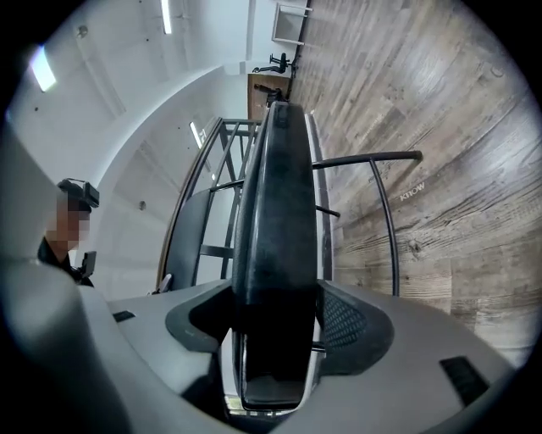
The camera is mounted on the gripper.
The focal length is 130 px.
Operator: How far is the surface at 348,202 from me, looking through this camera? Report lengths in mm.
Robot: Maybe 569 millimetres.
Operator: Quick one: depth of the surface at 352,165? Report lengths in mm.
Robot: 544 millimetres or so.
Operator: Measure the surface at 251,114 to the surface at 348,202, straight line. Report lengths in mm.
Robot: approx 5400 millimetres
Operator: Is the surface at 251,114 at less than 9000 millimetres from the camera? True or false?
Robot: True
